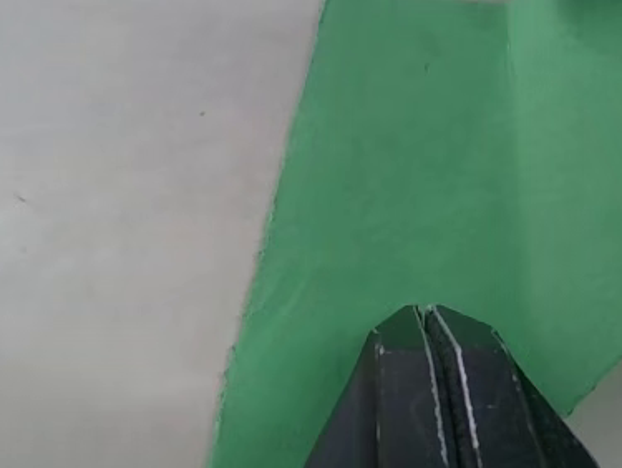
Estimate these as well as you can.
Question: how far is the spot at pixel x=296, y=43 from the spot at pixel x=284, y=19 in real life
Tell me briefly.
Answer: 1.0 centimeters

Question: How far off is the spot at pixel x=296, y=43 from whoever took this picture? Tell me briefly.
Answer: Roughly 14.8 centimeters from the viewpoint.

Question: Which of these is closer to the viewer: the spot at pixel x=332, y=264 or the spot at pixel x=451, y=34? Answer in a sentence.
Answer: The spot at pixel x=332, y=264 is nearer the lens.

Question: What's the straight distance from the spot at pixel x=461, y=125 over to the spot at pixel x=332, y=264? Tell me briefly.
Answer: Looks like 3.8 centimeters.

